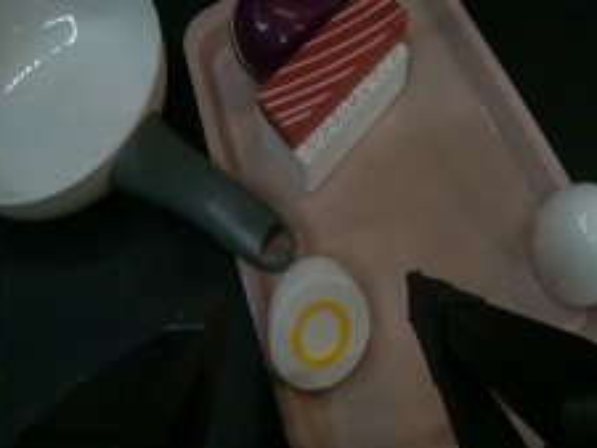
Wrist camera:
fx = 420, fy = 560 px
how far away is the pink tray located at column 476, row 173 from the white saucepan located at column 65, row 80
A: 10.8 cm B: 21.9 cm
B: 21.9 cm
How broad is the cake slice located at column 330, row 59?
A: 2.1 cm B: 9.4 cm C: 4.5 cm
C: 4.5 cm
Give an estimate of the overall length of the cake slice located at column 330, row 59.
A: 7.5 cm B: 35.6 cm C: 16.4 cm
A: 7.5 cm
